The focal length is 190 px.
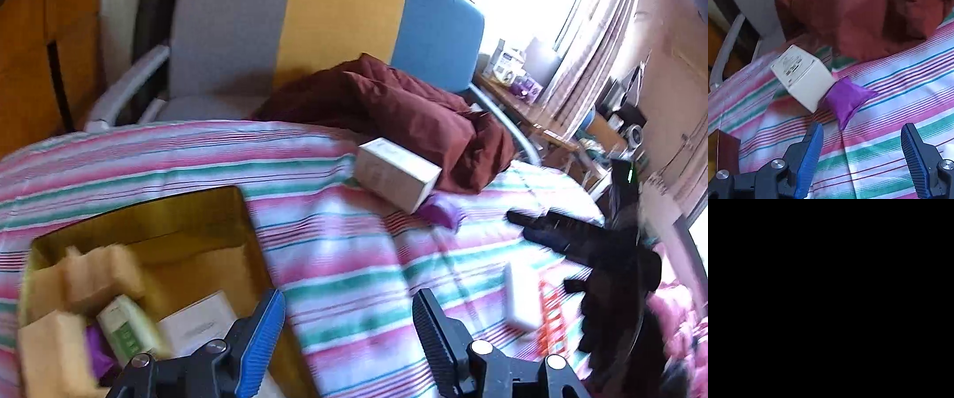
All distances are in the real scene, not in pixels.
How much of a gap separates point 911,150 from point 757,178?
71 mm

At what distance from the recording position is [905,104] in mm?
204

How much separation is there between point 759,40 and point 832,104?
3.144 ft

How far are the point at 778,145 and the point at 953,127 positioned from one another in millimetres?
233

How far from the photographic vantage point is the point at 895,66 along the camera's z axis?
231 mm

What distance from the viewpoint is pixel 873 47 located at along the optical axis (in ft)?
0.805

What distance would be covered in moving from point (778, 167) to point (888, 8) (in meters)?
0.236

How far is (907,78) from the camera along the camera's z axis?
21.5 centimetres

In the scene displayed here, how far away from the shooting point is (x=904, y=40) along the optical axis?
0.232 m

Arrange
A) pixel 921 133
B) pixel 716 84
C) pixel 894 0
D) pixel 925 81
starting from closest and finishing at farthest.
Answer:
pixel 921 133 → pixel 925 81 → pixel 894 0 → pixel 716 84

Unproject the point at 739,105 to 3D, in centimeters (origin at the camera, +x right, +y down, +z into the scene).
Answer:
(-20.8, 1.9, 40.2)

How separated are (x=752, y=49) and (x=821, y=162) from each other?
1.066 meters

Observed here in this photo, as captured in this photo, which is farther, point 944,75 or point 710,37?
point 710,37

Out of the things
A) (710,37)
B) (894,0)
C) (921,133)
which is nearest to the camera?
(921,133)

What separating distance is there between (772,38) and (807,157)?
922 mm

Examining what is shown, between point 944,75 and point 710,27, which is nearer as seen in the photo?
point 944,75

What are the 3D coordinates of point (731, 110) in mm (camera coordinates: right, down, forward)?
(-237, 32, 417)

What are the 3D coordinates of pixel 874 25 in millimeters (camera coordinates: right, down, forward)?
(56, -97, 238)

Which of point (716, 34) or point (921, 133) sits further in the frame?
point (716, 34)

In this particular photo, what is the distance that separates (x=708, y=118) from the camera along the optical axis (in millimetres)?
500

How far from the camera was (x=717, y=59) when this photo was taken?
73.8 centimetres

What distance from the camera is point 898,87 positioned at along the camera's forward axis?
21.7cm

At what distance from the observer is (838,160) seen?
21.7cm
